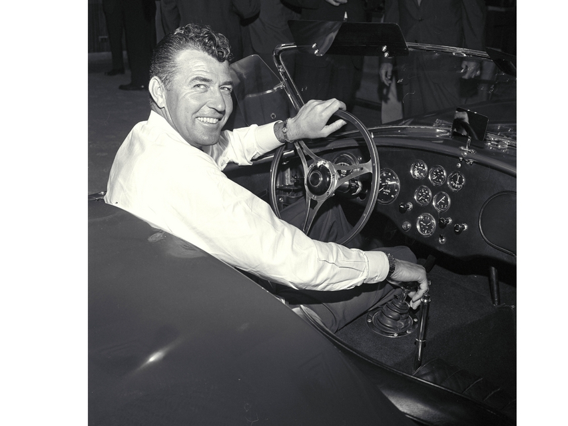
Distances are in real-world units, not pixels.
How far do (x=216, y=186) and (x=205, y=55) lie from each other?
15.1 inches

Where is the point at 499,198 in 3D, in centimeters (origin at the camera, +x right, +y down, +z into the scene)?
(75, -5, 178)

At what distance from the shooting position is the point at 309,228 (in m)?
1.85

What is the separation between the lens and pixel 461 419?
1279 millimetres

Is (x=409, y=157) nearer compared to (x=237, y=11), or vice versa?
(x=409, y=157)

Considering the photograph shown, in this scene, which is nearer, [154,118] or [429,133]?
[154,118]

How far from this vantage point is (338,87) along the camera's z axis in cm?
197

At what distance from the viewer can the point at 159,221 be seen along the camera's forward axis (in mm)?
1253

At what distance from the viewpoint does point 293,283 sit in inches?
51.0

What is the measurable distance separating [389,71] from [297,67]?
14.1 inches

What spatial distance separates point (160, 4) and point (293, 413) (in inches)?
69.5

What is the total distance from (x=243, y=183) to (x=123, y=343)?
4.33ft

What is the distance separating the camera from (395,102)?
2.28 meters

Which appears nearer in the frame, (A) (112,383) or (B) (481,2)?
(A) (112,383)

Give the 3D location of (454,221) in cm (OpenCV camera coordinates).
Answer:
(64, 3, 192)

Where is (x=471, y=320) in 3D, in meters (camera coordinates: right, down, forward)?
(0.84, 0.48, 2.29)

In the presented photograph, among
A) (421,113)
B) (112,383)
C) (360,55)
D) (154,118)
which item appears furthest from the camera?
(421,113)

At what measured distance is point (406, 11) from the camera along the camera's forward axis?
280cm

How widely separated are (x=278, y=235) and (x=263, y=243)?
0.14 ft

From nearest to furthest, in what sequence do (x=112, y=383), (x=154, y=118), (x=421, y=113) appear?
(x=112, y=383) < (x=154, y=118) < (x=421, y=113)

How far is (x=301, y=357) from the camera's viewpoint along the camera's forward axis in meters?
0.93

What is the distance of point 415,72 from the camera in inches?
79.4

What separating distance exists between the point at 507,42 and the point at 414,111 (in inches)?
23.6
